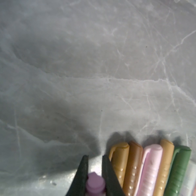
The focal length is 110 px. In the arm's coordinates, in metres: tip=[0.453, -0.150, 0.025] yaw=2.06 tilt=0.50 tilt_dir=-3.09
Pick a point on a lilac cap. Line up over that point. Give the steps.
Lilac cap: pixel (96, 185)
Going straight down, the gripper lands at: (93, 156)
Gap right in the picture ~ -0.006 m, ignoring height (the point only appears right of the landing spot because of the viewpoint)
Gap up in the picture ~ 0.006 m, ignoring height (the point only appears below the landing spot because of the viewpoint)
Picture right, in the arm's axes = (cos(yaw), sin(yaw)) = (cos(2.06), sin(2.06)) = (-0.470, 0.883)
Picture up, in the arm's axes = (-sin(yaw), cos(yaw)) = (-0.883, -0.470)
Move = gap right * picture right + gap up * picture up = -0.006 * (-0.470, 0.883) + 0.006 * (-0.883, -0.470) = (-0.002, -0.008) m
Target = tip + move = (0.453, -0.150) + (-0.002, -0.008) = (0.451, -0.158) m
Distance to move = sqrt((-0.002)**2 + (-0.008)**2) = 0.008 m
Lined up to begin with (within 0.02 m)? 0.008 < 0.02, so yes
